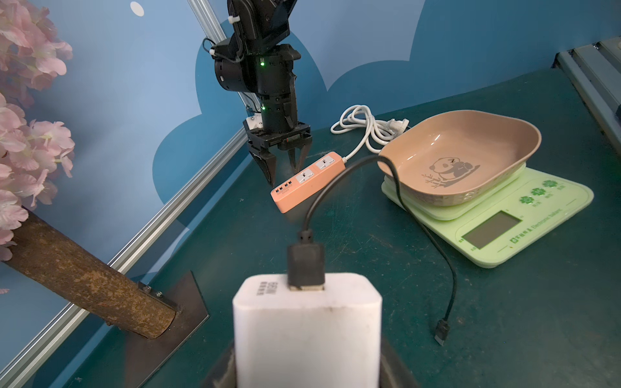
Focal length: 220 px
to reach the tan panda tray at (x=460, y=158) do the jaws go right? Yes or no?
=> yes
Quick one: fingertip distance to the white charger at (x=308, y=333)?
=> 3.7 centimeters
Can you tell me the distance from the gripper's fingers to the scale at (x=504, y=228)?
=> 24.0 centimeters
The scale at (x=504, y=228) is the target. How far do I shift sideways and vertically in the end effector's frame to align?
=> 20.2 centimeters to the right, then 2.7 centimeters down
